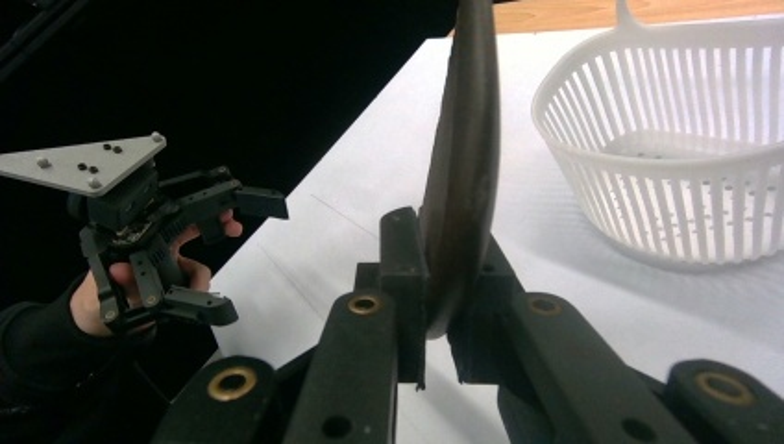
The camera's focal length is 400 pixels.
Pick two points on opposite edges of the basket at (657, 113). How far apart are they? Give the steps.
Real span ≈ 13.4 cm
Edge pixels: (658, 26), (658, 263)
Span in pixels = 263 - 26 = 237 px
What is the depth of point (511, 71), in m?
0.44
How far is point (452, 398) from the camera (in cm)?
26.3
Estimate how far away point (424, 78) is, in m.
0.54
